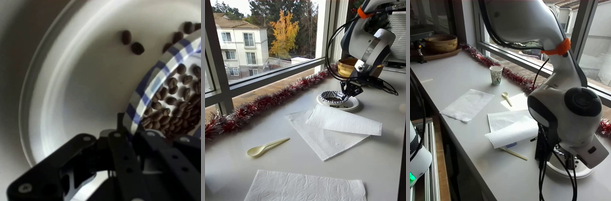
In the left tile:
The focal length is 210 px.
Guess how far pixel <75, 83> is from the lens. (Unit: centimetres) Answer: 14.0 cm
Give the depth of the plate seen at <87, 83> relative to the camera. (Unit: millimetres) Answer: 144 mm
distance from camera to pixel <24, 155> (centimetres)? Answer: 16.7 cm
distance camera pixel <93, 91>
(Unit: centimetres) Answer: 14.9 cm
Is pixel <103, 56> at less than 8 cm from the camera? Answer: no
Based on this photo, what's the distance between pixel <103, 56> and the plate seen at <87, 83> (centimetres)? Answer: 2.2 cm
